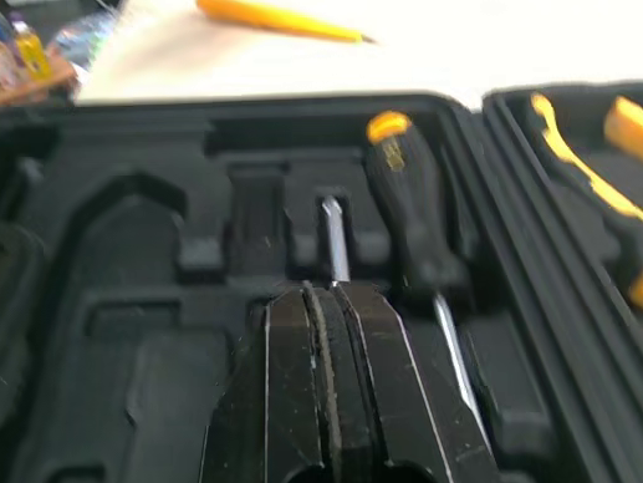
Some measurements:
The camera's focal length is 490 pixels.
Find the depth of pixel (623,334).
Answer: 12.3 centimeters.
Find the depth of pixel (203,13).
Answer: 33.3 centimeters.
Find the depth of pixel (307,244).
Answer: 15.7 centimeters.
